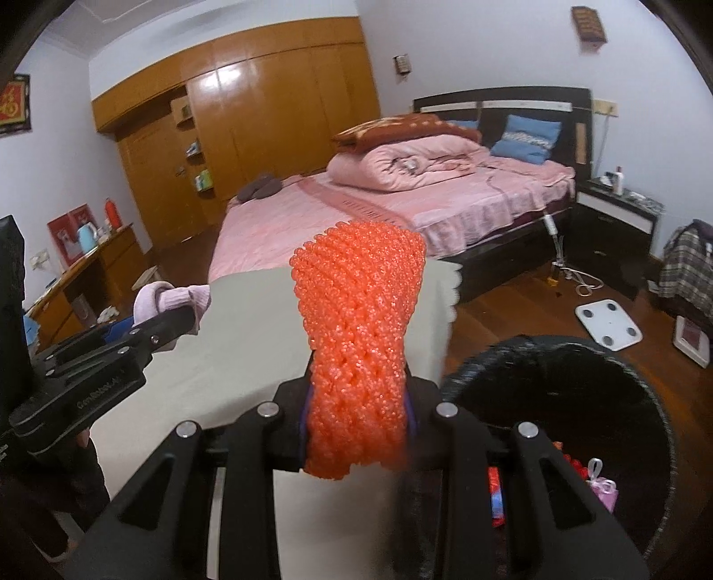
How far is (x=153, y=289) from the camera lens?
137 millimetres

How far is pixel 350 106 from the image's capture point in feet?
9.437

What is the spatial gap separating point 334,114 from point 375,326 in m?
3.554

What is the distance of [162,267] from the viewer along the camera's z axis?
2637 mm

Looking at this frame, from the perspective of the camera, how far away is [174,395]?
345 mm

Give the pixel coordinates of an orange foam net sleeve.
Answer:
[357, 330]

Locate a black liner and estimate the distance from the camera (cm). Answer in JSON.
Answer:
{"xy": [579, 357], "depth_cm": 24.6}

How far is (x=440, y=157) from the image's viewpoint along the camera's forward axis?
1.203 meters

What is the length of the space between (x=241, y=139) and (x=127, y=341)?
334.1 cm

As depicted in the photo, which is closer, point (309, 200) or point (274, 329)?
point (274, 329)

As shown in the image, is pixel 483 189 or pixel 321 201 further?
pixel 321 201

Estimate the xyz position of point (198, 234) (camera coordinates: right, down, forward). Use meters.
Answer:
(-2.246, -0.820, 3.312)

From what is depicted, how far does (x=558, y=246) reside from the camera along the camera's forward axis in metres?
1.132

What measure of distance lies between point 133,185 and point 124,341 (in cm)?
419.0

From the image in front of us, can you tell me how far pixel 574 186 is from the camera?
113.6 cm

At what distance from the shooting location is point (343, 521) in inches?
7.30

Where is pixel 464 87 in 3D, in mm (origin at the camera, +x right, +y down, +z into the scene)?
(896, -1724, 1686)

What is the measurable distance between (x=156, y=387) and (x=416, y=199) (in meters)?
1.074
